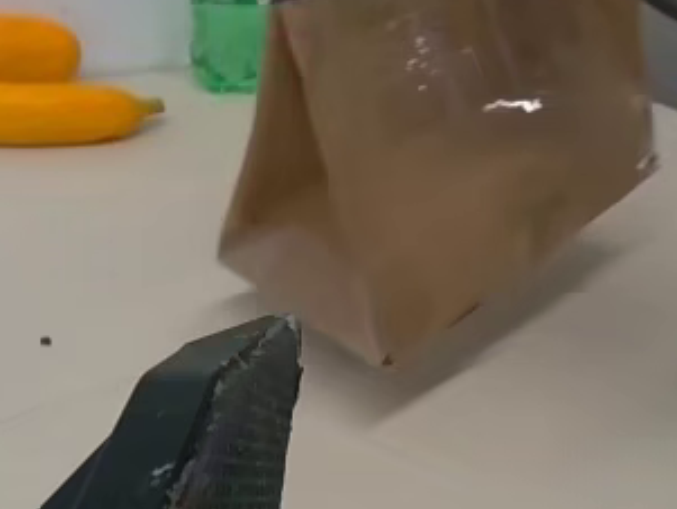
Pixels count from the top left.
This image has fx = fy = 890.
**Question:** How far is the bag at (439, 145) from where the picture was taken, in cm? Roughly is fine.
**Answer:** Estimated at 33 centimetres.

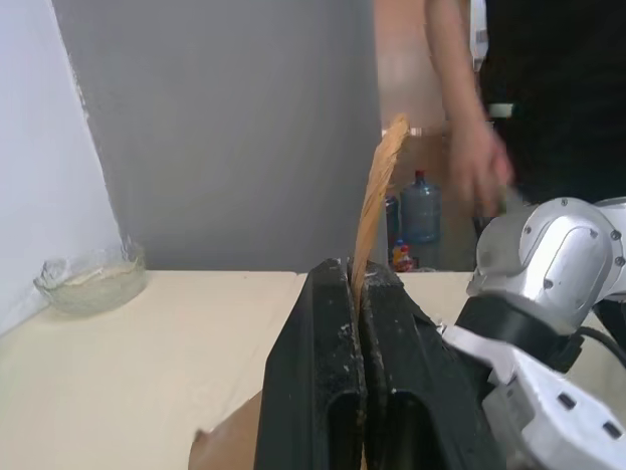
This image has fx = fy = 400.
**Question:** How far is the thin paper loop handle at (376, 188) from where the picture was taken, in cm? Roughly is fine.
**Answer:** Estimated at 8 centimetres.

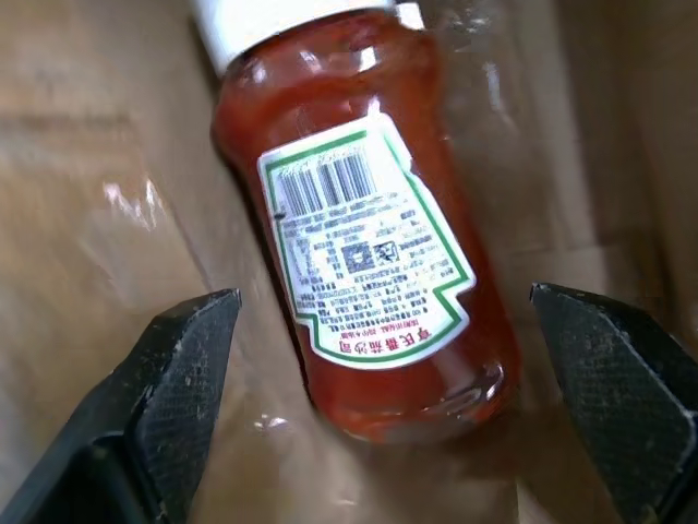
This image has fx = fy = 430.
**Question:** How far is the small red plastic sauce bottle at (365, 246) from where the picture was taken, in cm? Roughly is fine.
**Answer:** Estimated at 10 centimetres.

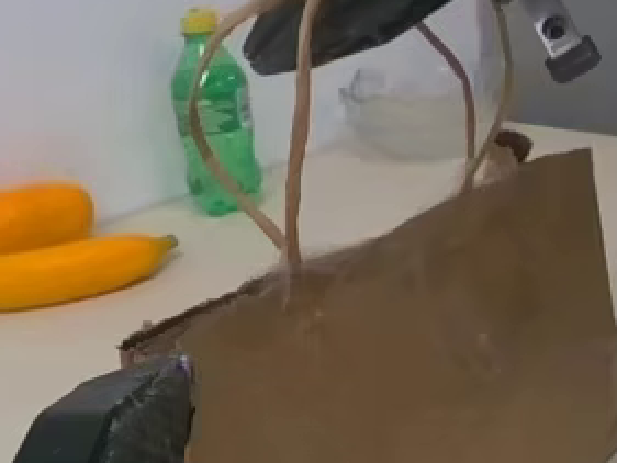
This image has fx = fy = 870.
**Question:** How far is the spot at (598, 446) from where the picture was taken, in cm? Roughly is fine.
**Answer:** Estimated at 34 centimetres.

